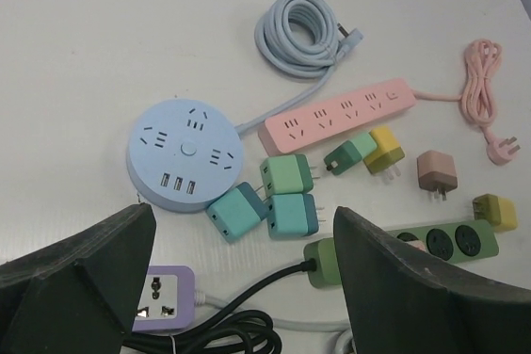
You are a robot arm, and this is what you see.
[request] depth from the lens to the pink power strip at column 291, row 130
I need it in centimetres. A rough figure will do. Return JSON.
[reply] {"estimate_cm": 40}
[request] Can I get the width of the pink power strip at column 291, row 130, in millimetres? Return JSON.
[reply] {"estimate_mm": 42}
